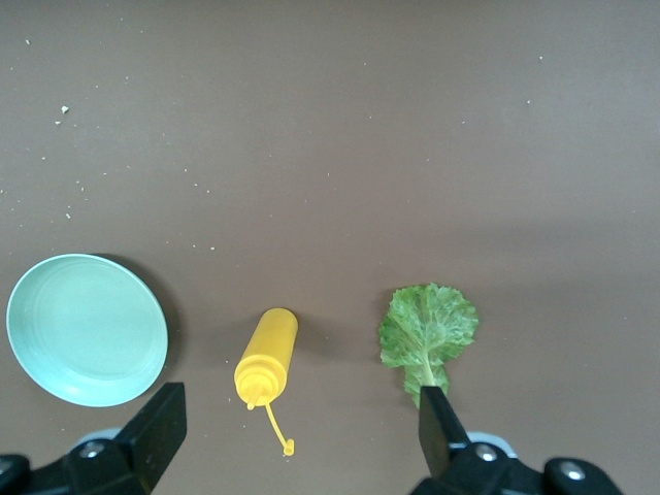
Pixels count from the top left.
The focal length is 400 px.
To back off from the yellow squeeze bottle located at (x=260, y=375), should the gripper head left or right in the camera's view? right
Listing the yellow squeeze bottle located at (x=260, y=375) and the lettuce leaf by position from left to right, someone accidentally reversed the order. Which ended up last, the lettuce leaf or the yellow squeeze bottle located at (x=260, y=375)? the yellow squeeze bottle
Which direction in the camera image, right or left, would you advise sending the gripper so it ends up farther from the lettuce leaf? left
